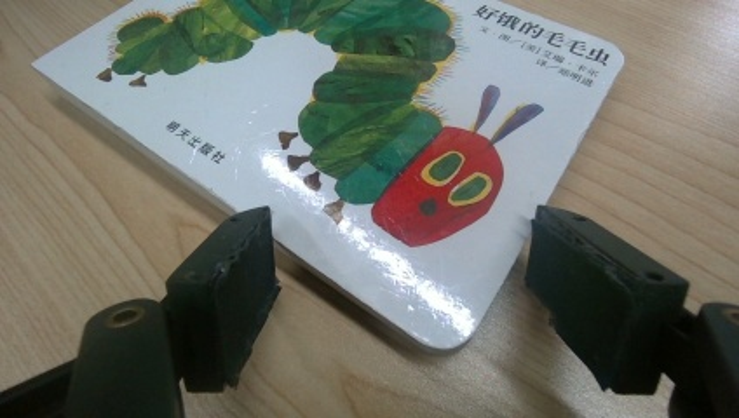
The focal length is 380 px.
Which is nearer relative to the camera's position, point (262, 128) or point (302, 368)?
point (302, 368)

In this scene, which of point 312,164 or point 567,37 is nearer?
point 312,164

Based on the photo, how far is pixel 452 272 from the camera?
96 mm

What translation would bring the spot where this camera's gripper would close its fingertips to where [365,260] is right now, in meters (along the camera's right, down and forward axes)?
(-0.010, 0.007, -0.014)

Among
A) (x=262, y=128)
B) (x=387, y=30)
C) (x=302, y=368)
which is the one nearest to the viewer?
(x=302, y=368)

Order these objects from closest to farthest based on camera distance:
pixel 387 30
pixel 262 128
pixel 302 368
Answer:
pixel 302 368, pixel 262 128, pixel 387 30

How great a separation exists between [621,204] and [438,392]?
0.079 meters

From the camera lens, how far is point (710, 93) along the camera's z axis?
0.446 feet

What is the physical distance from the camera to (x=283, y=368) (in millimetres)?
97

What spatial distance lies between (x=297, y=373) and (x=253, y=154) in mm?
64

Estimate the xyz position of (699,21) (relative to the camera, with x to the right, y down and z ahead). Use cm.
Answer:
(13.7, -7.7, 15.6)

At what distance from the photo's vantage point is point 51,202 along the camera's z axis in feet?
0.417

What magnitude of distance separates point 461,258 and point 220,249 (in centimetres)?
5.8

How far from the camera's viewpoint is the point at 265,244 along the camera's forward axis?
0.277 feet

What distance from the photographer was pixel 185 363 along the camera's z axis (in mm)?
63

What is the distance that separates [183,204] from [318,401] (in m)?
0.075

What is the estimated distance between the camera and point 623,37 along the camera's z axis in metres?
0.154

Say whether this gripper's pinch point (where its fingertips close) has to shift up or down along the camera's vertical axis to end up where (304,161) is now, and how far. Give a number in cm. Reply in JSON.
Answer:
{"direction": "up", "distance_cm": 2.1}

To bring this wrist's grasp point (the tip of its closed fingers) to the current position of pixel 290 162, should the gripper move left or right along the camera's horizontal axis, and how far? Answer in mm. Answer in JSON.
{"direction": "left", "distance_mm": 32}

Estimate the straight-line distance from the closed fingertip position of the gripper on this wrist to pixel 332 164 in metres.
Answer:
0.028

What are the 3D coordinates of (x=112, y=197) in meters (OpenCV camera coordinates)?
(-0.086, -0.004, 0.127)

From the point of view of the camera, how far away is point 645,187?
118 mm

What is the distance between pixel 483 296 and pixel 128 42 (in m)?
0.156

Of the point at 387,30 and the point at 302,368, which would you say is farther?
the point at 387,30

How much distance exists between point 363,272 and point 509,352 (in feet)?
0.139

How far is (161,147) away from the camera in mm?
118

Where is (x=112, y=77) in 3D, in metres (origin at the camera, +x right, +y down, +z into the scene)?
(-0.092, -0.047, 0.135)
